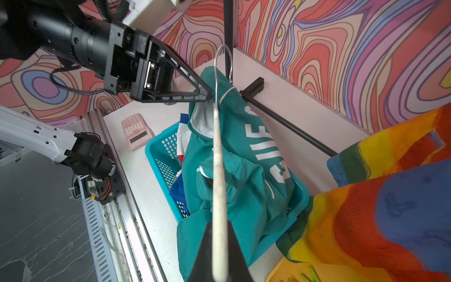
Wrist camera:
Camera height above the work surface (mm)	456
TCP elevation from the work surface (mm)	348
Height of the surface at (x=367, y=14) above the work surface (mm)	250
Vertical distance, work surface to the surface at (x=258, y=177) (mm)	218
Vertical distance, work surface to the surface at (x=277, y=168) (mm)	162
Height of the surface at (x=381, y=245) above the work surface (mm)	271
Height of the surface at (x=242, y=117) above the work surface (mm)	172
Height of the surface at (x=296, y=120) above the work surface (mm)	0
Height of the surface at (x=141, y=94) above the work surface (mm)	333
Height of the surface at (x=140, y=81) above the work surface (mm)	343
